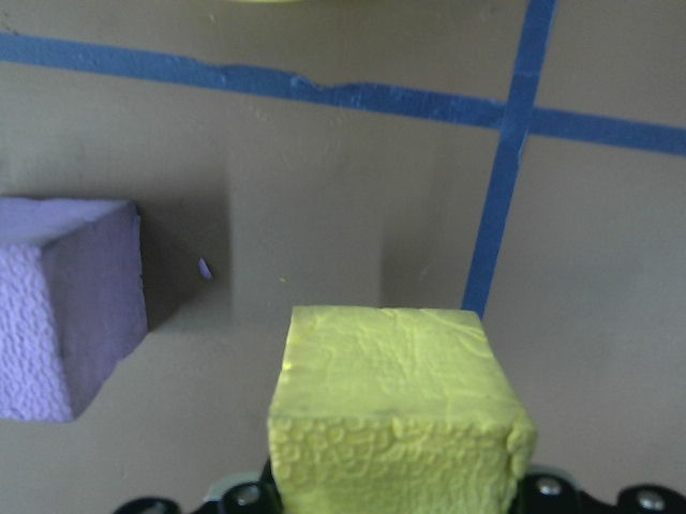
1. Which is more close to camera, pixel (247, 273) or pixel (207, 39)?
pixel (207, 39)
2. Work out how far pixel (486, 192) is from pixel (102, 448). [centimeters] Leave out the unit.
20.9
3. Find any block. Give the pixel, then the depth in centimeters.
(397, 417), 11.0 cm
